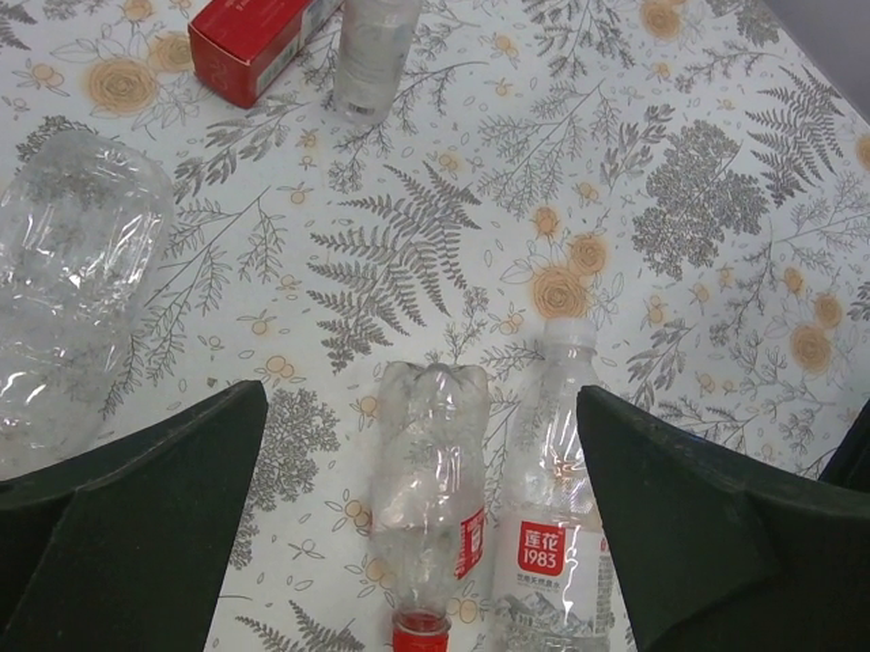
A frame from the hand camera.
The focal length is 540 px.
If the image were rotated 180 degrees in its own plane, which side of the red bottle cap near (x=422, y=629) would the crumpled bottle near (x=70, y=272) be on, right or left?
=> right
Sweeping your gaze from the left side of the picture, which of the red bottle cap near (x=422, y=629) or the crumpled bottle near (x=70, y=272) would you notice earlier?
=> the crumpled bottle
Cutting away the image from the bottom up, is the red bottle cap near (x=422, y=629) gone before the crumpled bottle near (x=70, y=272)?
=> yes
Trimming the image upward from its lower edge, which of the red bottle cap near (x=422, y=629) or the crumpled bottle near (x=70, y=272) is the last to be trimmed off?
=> the crumpled bottle
